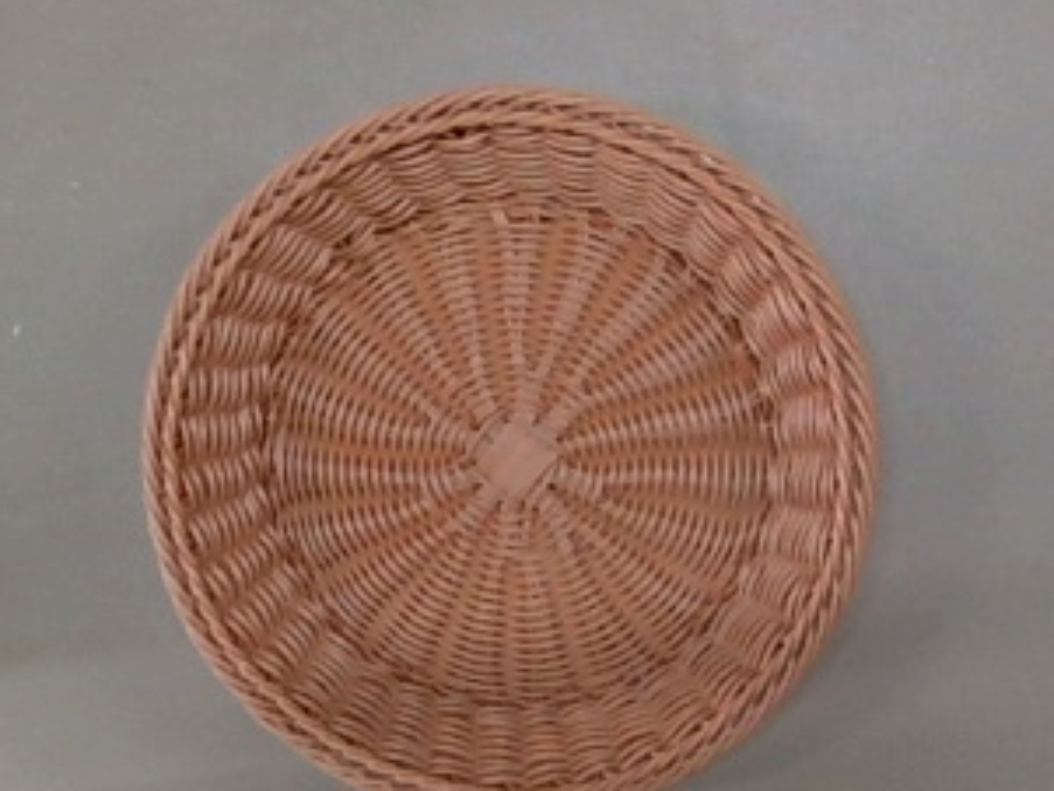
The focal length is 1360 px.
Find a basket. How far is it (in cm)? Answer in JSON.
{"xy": [512, 411], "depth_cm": 58.0}
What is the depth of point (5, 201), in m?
0.587
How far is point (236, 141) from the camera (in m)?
0.581
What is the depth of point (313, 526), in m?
0.589
